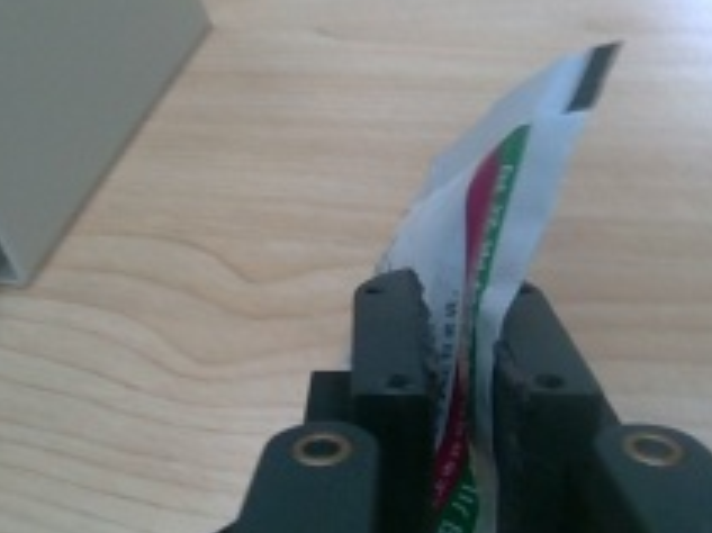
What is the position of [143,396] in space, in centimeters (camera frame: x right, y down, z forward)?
(-5.1, 3.1, 17.6)

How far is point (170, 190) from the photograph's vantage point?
223 millimetres

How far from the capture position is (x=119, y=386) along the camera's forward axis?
180 millimetres

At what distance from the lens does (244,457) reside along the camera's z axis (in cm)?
15.9

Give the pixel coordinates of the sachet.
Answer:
(494, 241)

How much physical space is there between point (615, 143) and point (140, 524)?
14.7 cm

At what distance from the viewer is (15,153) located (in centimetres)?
20.2

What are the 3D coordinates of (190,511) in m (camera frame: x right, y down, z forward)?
(-0.035, 0.052, 0.154)

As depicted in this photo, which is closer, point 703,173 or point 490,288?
point 490,288

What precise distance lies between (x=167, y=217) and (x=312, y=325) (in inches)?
2.55

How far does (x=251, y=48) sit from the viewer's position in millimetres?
262

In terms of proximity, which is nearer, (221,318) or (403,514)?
(403,514)

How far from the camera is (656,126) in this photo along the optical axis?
190 millimetres

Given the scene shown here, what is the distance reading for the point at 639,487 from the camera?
64 millimetres

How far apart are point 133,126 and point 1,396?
0.323 ft

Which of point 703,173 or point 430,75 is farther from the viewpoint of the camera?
point 430,75

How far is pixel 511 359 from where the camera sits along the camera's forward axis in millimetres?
83

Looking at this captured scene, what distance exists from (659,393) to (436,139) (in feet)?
0.31
